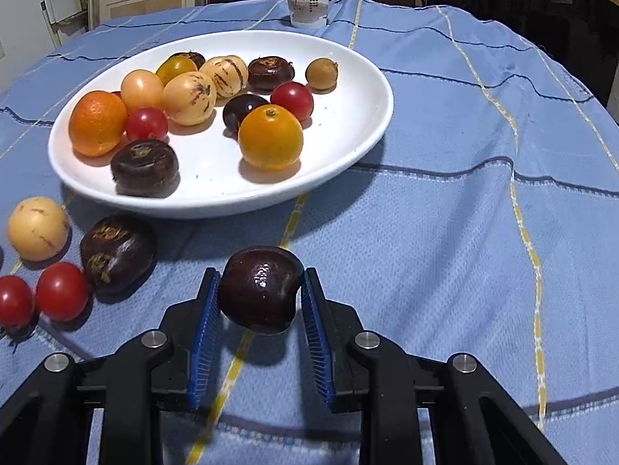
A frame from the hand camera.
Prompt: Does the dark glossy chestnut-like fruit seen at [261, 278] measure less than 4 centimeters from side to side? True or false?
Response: True

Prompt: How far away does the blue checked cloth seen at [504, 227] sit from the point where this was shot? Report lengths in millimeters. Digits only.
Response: 155

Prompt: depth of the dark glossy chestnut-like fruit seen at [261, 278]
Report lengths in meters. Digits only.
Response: 0.108

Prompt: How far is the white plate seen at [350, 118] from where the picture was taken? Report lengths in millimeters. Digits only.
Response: 226

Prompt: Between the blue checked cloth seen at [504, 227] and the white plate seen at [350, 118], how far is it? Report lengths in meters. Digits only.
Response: 0.130

